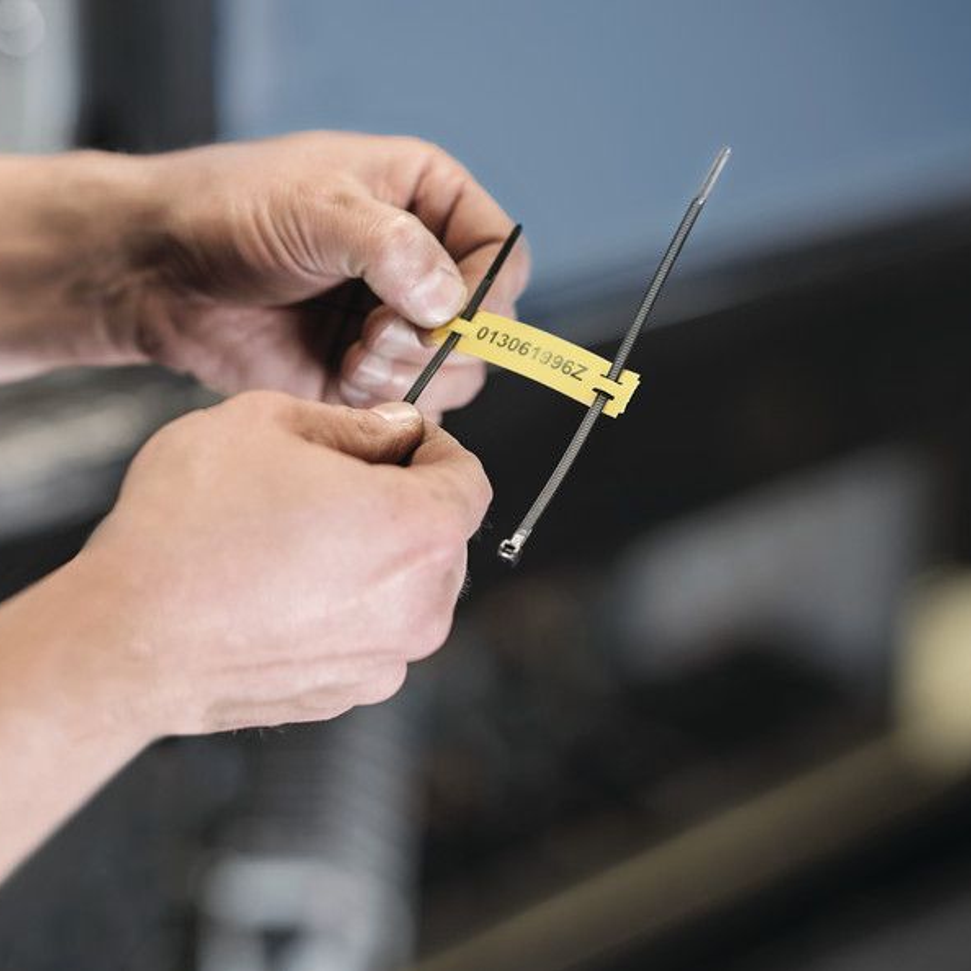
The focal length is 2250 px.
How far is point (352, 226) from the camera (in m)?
0.627
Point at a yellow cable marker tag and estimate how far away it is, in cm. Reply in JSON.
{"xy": [540, 358], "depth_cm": 60.4}
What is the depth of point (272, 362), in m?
0.690
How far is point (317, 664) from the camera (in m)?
0.533
